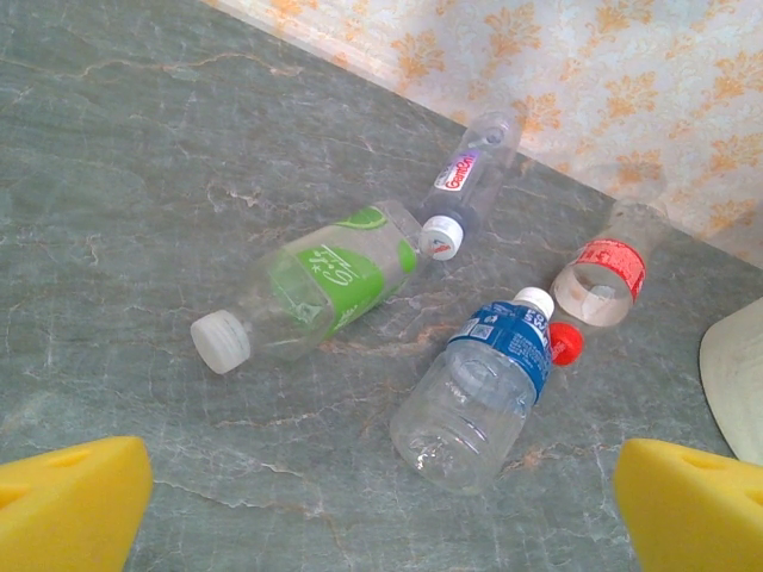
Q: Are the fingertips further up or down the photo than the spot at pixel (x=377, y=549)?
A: up
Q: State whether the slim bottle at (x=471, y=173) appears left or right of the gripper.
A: right
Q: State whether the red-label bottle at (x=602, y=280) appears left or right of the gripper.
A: right
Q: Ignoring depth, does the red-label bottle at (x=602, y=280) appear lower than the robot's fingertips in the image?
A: no
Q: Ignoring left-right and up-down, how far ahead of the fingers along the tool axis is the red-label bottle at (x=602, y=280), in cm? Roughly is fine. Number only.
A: 27
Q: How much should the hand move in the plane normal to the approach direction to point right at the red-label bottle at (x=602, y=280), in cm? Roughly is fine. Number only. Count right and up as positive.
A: 18, -9
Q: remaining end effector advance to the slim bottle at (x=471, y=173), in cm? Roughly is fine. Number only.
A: 31
